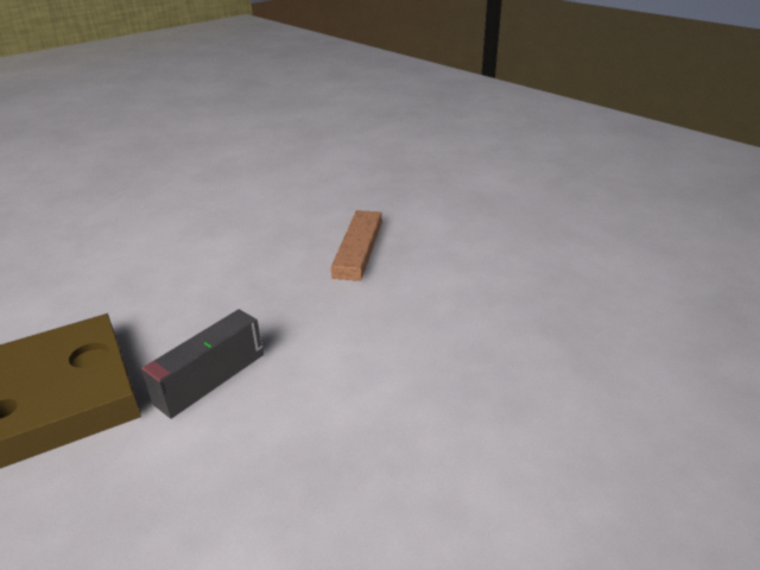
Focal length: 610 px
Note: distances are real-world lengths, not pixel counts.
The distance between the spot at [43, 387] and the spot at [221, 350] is 9.2 cm.
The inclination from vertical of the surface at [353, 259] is 90°.
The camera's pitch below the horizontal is 35°.
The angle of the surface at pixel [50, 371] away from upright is 90°.
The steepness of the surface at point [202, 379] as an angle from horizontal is 90°.
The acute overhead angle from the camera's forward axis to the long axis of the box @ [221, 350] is 40°.
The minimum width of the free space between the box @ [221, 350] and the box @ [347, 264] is 8.4 cm.
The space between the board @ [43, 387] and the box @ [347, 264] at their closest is 14.2 cm.
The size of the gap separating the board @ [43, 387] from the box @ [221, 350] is 0.7 cm.
